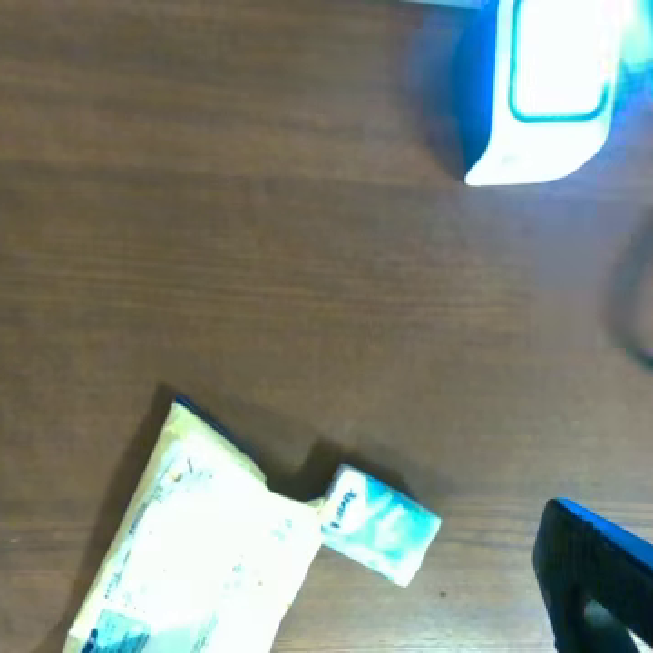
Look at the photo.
(1) For a straight-on approach to the scanner at column 546, row 91, what lateral and vertical repositioning does the gripper need first, in centimetres?
Solution: Right: 19.6 centimetres / up: 4.2 centimetres
(2) If the gripper moves 84 centimetres in the direction it points, is it still short of the scanner at column 546, row 91, or not? True or false?
Solution: False
